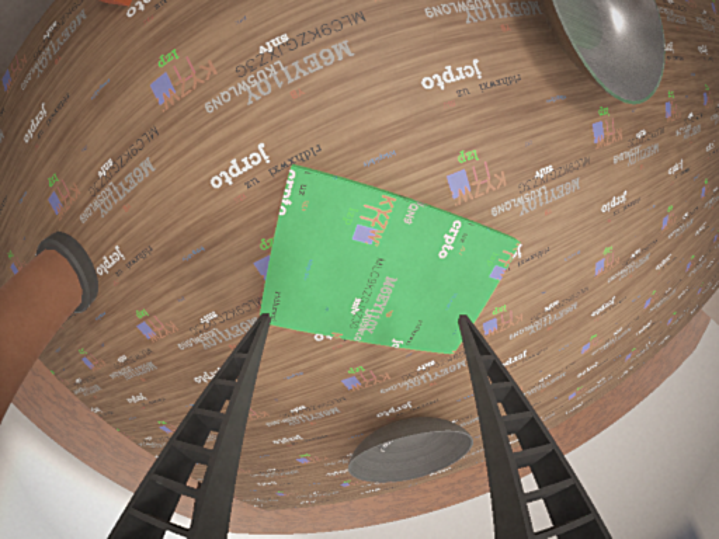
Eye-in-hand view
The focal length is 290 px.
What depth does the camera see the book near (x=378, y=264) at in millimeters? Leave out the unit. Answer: 230
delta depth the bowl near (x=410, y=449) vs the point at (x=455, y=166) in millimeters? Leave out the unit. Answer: 210
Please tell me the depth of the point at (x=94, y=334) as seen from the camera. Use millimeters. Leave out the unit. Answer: 250
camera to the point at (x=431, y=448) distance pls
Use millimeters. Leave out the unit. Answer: 410
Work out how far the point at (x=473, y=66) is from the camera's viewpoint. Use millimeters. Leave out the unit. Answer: 168
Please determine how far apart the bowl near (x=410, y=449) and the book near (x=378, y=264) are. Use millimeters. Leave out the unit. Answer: 362
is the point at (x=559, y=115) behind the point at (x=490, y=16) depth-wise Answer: Yes.
